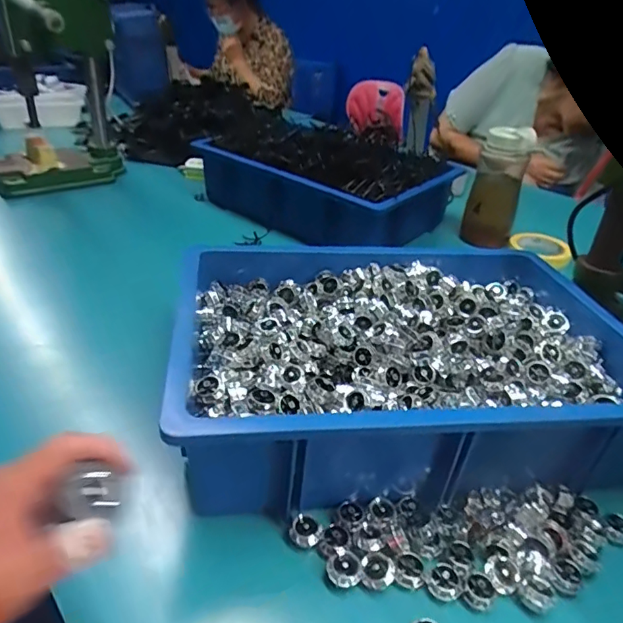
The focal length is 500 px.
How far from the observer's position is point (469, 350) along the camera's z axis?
51.1 centimetres

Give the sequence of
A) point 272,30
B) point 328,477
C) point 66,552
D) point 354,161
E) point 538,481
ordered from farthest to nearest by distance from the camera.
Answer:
1. point 272,30
2. point 354,161
3. point 538,481
4. point 328,477
5. point 66,552

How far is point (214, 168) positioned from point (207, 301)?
48.7 centimetres

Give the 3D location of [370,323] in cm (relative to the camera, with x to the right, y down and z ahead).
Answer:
(6.2, 1.2, 52.3)

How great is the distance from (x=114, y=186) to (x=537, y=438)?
3.796ft

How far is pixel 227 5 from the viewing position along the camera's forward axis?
2.131 m

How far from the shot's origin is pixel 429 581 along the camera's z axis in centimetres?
36.1

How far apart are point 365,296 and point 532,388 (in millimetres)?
194

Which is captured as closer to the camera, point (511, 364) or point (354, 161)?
point (511, 364)

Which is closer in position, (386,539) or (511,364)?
(386,539)

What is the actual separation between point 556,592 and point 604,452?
0.408 ft

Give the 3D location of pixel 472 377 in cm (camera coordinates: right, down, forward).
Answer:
(16.0, 6.5, 49.4)

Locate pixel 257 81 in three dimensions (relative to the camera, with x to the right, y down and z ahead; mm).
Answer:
(-232, -993, 2143)

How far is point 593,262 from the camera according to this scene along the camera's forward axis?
639 millimetres

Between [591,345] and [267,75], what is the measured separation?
1980 millimetres

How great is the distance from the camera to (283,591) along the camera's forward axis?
36.1 centimetres

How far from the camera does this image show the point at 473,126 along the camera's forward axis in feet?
4.892

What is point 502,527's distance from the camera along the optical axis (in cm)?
39.2

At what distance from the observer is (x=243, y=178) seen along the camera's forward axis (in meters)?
0.988

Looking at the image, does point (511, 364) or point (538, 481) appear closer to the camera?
point (538, 481)

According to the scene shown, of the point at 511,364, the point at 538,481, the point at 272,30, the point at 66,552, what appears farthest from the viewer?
the point at 272,30

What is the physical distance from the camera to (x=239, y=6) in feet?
7.429

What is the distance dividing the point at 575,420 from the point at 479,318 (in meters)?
0.174
